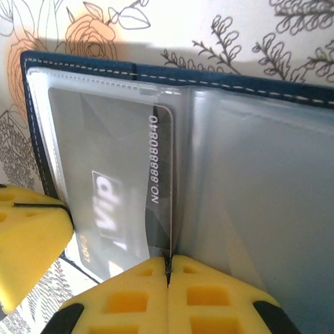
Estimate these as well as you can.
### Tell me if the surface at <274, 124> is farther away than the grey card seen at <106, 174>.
No

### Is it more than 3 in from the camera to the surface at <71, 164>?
Yes

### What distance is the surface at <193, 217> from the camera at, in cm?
8 cm

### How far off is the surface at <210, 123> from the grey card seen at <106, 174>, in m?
0.04 m

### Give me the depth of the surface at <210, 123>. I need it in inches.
3 in

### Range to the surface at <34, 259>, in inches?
4 in

